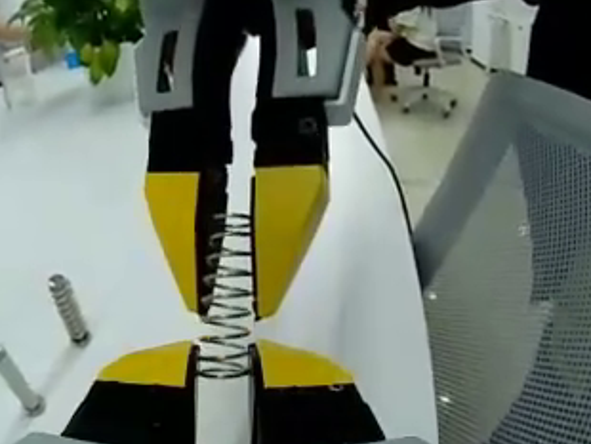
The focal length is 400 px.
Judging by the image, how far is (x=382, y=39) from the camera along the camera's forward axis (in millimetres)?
2904

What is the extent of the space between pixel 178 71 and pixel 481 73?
497.8 centimetres

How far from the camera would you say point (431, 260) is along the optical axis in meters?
0.356

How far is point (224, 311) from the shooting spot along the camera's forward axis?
0.419 ft

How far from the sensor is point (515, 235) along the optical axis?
26.1 cm

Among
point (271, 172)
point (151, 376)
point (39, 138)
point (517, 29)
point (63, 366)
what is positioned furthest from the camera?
point (517, 29)

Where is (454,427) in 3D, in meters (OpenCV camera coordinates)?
(0.104, 0.133, 0.219)

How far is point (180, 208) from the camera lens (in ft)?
0.406

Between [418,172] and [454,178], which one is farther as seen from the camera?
[418,172]

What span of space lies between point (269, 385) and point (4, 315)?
288 mm

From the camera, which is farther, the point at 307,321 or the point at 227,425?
the point at 307,321

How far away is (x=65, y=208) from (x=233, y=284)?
364 mm

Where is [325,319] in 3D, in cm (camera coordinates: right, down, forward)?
(2.2, 7.0, 28.3)

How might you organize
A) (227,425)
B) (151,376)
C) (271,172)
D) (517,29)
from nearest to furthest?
(151,376)
(271,172)
(227,425)
(517,29)

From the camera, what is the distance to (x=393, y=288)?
308mm

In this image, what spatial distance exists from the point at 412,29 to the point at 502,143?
287.8 cm

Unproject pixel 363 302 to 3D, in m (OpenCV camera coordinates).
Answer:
(0.051, 0.060, 0.296)

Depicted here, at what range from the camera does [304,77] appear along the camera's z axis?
12.1cm

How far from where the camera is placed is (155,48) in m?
0.132

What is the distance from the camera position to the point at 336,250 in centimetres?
34.9

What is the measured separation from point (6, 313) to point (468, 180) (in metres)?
0.400

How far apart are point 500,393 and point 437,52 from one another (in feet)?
9.970

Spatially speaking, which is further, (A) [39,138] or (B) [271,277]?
(A) [39,138]
